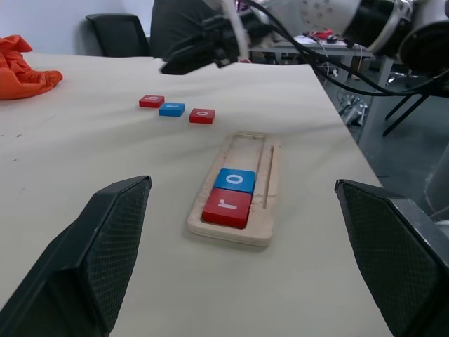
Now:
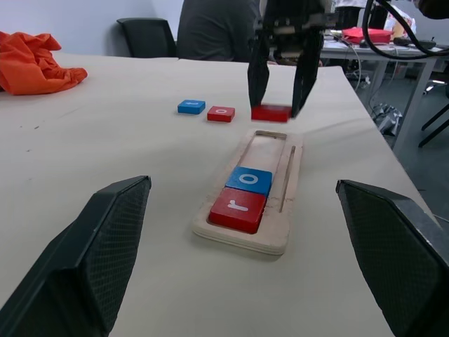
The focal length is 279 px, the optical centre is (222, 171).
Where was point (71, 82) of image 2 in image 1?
[47, 85]
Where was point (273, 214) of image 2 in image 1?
[258, 210]
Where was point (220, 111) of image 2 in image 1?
[201, 114]
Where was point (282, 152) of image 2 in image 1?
[262, 152]
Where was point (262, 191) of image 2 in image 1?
[248, 190]
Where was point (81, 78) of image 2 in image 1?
[57, 81]
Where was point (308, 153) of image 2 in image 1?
[285, 151]
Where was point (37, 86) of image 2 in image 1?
[11, 91]
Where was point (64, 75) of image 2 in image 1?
[39, 79]
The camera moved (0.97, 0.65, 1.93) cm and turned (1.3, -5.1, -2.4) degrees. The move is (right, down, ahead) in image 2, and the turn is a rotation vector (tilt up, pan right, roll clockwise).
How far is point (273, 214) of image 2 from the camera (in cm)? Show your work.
Same point in image 1: (258, 210)
Lens distortion: small
With the camera's turn undone = (258, 210) rotated by (-1.3, 5.1, 2.4) degrees = (282, 219)
Disparity in x = 282 − 273 = 9 px, too small to triangulate
Depth by eye ≈ 17.2 cm
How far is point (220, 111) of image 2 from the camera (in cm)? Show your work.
Same point in image 1: (201, 114)
Lens distortion: small
With the camera's turn undone = (201, 114) rotated by (-1.3, 5.1, 2.4) degrees = (228, 120)
Disparity in y = 120 − 111 = 9 px, too small to triangulate
Depth by eye ≈ 30.2 cm
